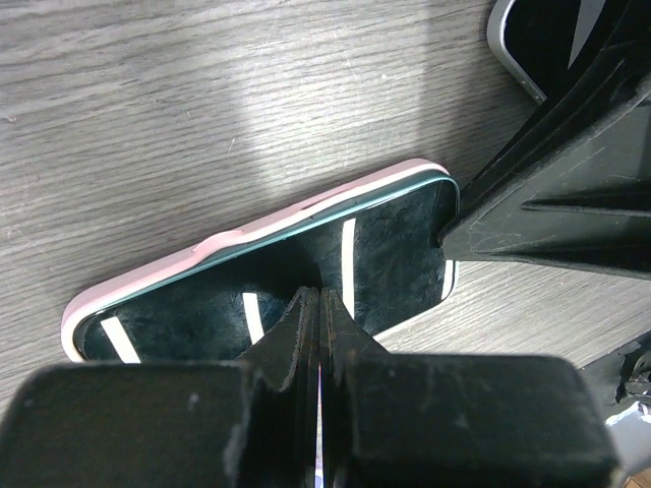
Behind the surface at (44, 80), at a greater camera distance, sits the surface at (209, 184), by 30 mm.
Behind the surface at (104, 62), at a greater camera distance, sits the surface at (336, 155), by 41 mm.
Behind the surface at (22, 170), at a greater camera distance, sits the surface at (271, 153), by 27 mm.
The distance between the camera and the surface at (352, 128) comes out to 144 mm.
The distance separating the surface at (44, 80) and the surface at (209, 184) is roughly 51 mm.
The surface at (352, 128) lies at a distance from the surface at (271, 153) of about 31 mm.
